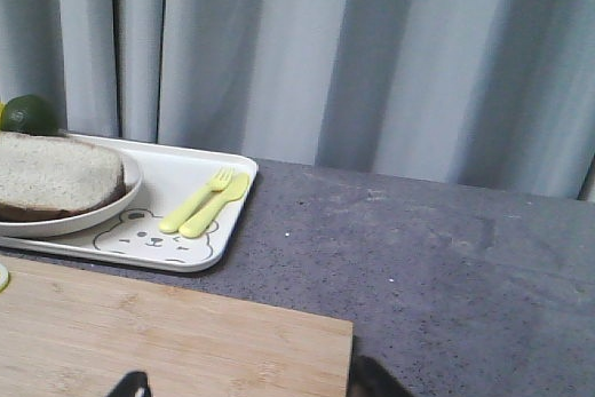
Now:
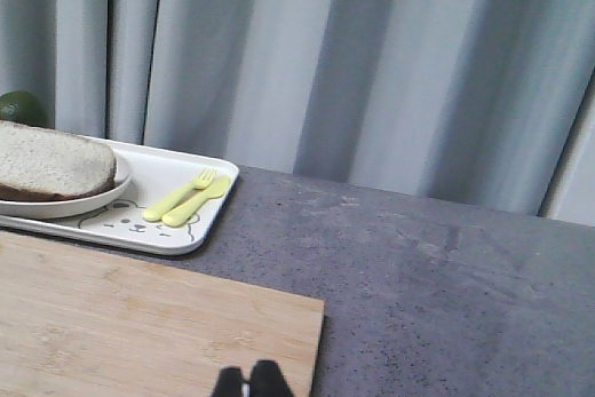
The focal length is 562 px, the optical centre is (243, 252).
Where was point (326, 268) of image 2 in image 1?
[354, 277]
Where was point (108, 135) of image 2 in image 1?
[121, 132]
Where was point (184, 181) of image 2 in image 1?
[201, 182]
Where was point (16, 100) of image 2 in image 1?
[24, 105]
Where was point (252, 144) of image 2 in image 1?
[270, 135]
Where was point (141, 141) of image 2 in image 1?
[155, 136]
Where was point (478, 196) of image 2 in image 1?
[514, 178]
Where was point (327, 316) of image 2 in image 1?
[357, 336]
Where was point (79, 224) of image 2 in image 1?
[94, 241]
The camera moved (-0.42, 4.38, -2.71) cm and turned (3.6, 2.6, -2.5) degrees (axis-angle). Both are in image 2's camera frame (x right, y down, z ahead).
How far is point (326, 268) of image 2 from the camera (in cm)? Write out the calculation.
In image 1: (354, 277)
Lens distortion: small
With the camera's turn undone = (354, 277) rotated by (-3.6, -2.6, 2.5) degrees = (326, 316)
Parallax in y = 316 - 268 = 48 px
Pixels from centre = 316 - 252 = 64 px
Depth = (focal length × move down - pixels from centre × move ahead) / parallax = (562 × 4.38 - 64 × (-2.71)) / 48 = (2461.56 - (-173.44)) / 48 = 2635 / 48 = 54.9 cm
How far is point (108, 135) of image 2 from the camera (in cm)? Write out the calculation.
In image 1: (121, 132)
Lens distortion: small
With the camera's turn undone = (121, 132) rotated by (-3.6, -2.6, 2.5) degrees = (100, 162)
Parallax in y = 162 - 135 = 27 px
Pixels from centre = 162 - 252 = -90 px
Depth = (focal length × move down - pixels from centre × move ahead) / parallax = (562 × 4.38 - (-90) × (-2.71)) / 27 = (2461.56 - 243.9) / 27 = 2217.66 / 27 = 82.1 cm
